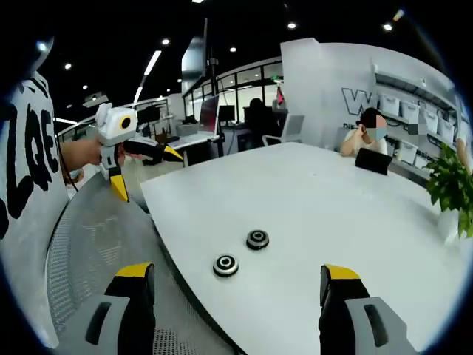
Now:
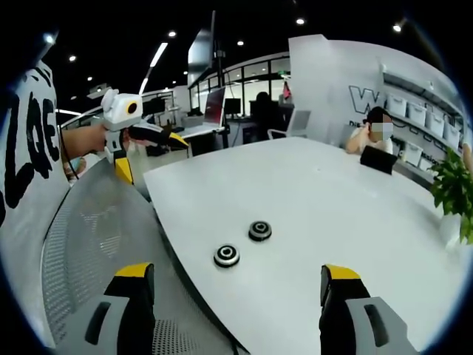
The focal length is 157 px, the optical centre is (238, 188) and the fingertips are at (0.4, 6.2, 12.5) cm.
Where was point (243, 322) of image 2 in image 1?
[243, 330]
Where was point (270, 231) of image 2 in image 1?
[267, 240]
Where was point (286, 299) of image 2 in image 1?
[285, 305]
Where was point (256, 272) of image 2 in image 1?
[254, 281]
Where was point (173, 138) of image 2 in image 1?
[168, 152]
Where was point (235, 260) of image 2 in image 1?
[234, 269]
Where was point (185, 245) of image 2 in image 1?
[184, 255]
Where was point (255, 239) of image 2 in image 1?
[253, 248]
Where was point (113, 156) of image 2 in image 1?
[108, 173]
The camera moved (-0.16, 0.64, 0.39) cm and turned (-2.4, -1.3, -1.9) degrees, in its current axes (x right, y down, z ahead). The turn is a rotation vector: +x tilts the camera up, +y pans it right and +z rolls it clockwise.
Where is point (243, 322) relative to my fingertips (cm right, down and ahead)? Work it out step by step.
Match in image 1: (243, 330)
Lens distortion: too large to triangulate
Estimated depth ≈ 15.1 cm
Right of the camera ≈ 0.7 cm
Down from the camera ≈ 17.7 cm
From the fingertips = (right, down, depth) − fingertips = (0.7, 17.7, 15.1) − (0.4, 6.2, 12.5) = (0.3, 11.5, 2.6) cm
Between the fingers? no
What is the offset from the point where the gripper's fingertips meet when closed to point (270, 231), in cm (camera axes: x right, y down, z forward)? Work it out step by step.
Match in image 1: (267, 240)
Lens distortion: small
With the camera's turn undone = (267, 240) rotated by (2.4, 1.3, 1.9) degrees = (269, 234)
Parallax in y = 234 − 231 = 3 px, too small to triangulate
Estimated depth ≈ 28.1 cm
Right of the camera ≈ 6.0 cm
Down from the camera ≈ 8.0 cm
From the fingertips = (right, down, depth) − fingertips = (6.0, 8.0, 28.1) − (0.4, 6.2, 12.5) = (5.6, 1.8, 15.6) cm
Between the fingers? no
